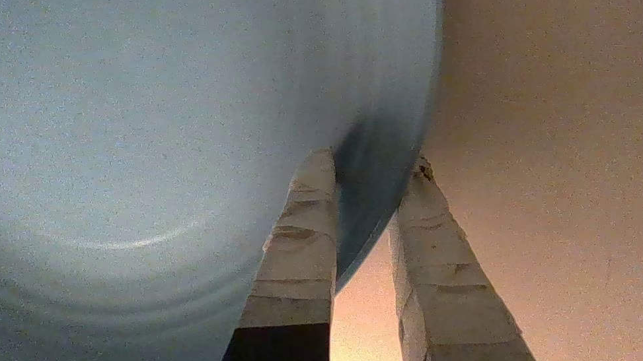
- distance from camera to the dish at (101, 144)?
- The dish at (101, 144) is at a depth of 0.159 meters.
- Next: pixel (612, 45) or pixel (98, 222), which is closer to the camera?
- The nearer to the camera, of pixel (612, 45) and pixel (98, 222), is pixel (612, 45).
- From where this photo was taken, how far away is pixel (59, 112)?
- From the viewpoint of this photo, pixel (59, 112) is 0.156 meters away.
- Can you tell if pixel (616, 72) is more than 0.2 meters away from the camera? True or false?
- false
